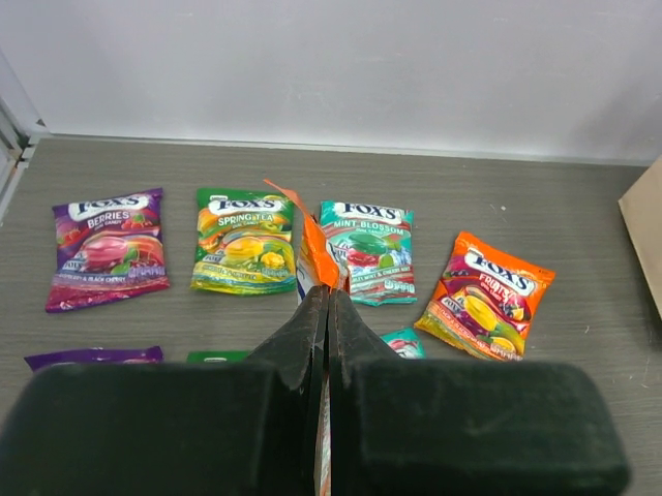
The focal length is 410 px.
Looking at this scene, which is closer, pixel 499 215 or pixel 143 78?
pixel 143 78

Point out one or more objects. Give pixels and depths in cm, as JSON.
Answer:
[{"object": "orange packet", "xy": [316, 253], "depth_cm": 14.7}]

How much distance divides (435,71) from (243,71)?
0.272m

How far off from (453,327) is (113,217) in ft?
1.454

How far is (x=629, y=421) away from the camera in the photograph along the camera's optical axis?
48.0 centimetres

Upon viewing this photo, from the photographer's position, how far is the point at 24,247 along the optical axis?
50.6cm

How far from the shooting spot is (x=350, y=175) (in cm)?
63.5

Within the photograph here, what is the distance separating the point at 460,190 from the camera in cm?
64.5

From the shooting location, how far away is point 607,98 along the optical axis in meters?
0.631

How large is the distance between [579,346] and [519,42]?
0.415 meters

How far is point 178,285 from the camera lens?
19.84 inches

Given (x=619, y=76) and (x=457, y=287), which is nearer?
(x=457, y=287)

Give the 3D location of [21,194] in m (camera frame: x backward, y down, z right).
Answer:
(-0.547, -0.075, -0.423)

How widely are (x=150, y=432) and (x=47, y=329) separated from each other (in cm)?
53.2

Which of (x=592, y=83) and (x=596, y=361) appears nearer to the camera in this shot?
(x=596, y=361)

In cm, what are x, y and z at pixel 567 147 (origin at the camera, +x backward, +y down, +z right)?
(-71.2, -18.2, 41.9)

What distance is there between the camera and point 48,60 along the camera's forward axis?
528 mm

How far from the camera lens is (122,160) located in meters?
0.597
